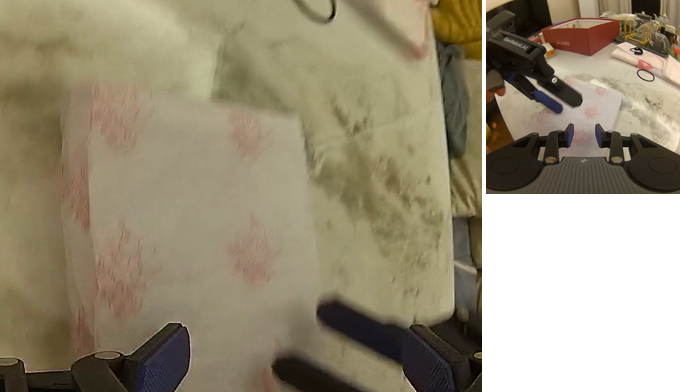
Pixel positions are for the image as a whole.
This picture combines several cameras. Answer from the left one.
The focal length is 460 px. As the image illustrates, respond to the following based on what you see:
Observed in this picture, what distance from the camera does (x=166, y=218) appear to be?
170 millimetres

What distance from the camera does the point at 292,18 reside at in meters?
0.280

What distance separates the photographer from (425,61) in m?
0.420

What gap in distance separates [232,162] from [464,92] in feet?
3.655

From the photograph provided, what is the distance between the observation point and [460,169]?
111.9cm

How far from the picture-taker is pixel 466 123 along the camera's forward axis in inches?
44.48

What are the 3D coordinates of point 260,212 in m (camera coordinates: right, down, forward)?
(0.008, 0.007, 0.204)

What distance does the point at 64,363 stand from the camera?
0.148 metres

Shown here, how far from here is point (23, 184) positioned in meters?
0.152

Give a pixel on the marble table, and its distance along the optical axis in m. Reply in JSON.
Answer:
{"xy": [377, 138], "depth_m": 0.321}

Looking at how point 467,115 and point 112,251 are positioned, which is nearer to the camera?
point 112,251

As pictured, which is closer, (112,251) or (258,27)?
(112,251)

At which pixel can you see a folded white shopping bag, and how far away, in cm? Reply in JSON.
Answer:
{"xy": [186, 239], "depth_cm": 17.4}

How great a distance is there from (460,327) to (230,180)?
129 millimetres

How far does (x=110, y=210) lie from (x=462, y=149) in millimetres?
1149

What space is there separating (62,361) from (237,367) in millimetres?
72

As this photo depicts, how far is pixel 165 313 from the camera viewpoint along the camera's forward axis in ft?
0.535

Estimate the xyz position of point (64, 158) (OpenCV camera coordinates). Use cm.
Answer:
(-6.3, -1.4, 15.7)

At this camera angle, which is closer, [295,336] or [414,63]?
[295,336]
